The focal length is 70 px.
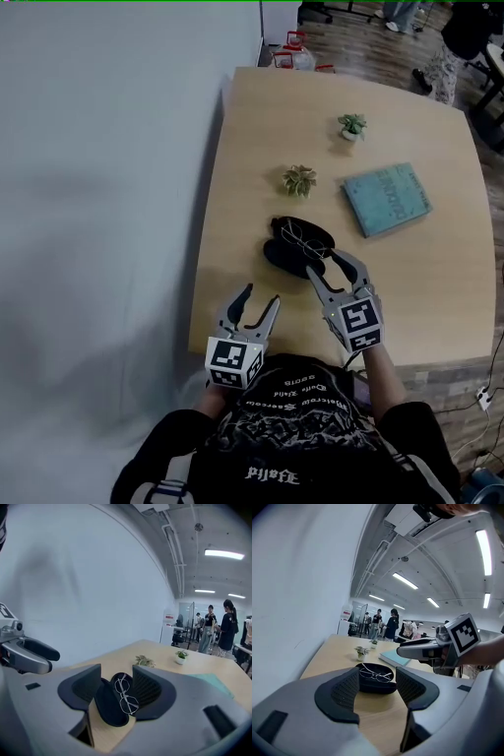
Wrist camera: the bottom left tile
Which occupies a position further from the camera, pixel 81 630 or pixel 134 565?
pixel 134 565

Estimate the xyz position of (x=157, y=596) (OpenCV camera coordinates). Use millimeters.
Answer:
(639, -658, 1381)

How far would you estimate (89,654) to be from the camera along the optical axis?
1.480 feet

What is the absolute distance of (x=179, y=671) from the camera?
0.33 m

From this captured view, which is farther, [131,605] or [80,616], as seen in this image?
[131,605]

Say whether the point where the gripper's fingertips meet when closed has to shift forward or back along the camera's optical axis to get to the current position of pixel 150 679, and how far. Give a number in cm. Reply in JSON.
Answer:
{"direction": "back", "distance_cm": 3.9}

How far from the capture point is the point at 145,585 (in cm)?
94.4

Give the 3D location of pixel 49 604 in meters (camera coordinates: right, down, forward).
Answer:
(-0.361, -0.122, 0.233)

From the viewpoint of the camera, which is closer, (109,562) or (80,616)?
(80,616)

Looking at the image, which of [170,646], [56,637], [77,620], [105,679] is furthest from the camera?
[170,646]

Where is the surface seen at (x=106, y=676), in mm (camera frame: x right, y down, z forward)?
(-81, 200, 280)

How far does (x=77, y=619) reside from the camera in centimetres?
35.9

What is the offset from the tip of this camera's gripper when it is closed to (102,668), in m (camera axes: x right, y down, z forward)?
(-0.091, 0.140, 0.221)

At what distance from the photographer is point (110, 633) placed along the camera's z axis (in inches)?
22.54

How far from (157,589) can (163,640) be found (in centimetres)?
132.2

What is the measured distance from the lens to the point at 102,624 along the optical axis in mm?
499

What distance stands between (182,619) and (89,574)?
497.9 centimetres

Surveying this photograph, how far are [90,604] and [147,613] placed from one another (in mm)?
837

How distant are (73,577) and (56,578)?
9.0 centimetres

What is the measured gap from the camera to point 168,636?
1.91 metres

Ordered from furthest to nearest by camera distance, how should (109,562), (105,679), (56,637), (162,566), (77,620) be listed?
(162,566) → (109,562) → (77,620) → (56,637) → (105,679)

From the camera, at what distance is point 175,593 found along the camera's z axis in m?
3.99

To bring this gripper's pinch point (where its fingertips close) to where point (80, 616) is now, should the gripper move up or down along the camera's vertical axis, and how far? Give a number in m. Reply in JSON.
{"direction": "up", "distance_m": 0.129}

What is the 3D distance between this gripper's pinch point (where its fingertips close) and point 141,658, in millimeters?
255

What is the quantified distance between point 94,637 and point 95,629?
2.26 inches

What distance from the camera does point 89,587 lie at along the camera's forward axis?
383 mm

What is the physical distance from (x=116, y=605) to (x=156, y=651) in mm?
492
